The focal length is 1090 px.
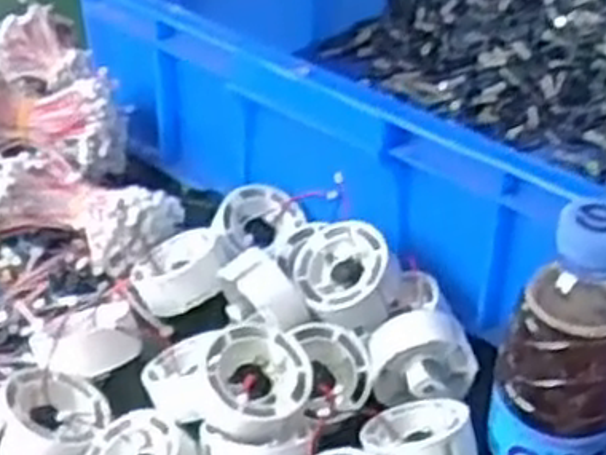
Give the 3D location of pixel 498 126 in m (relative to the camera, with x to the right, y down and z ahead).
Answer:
(0.146, -0.074, 0.815)

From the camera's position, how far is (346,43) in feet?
3.015

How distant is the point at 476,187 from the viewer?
56.5 cm

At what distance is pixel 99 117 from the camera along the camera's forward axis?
2.284ft

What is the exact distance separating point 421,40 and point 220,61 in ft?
0.975

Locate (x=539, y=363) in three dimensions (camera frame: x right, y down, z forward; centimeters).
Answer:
(10.7, 6.1, 48.2)

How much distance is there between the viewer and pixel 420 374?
1.831 ft

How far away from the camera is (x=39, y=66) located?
819mm

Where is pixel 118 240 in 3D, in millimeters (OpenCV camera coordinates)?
(-106, 8, 643)

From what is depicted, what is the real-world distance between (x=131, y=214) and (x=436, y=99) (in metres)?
0.268

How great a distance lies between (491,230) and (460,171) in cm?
3.5

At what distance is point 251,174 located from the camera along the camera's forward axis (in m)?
0.692

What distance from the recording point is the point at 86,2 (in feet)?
2.413

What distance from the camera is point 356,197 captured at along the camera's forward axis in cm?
62.7

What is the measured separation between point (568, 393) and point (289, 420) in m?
0.135

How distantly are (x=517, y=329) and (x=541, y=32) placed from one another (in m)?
0.475

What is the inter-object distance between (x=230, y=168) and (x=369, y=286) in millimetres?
165

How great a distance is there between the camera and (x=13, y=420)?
522mm
